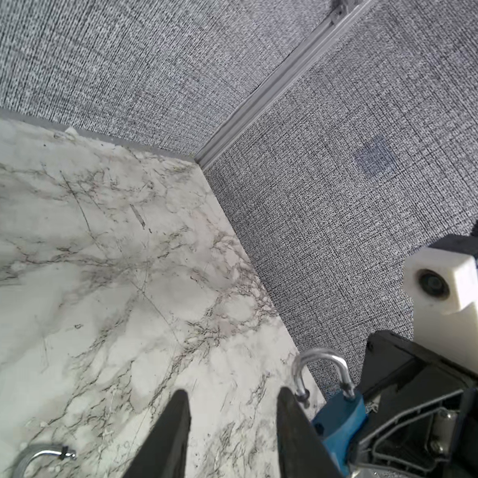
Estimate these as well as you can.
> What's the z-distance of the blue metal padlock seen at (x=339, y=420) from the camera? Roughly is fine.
~15 centimeters.
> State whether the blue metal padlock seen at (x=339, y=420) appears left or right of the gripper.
Right.
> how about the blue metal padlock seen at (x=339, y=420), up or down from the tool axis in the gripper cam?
Down.
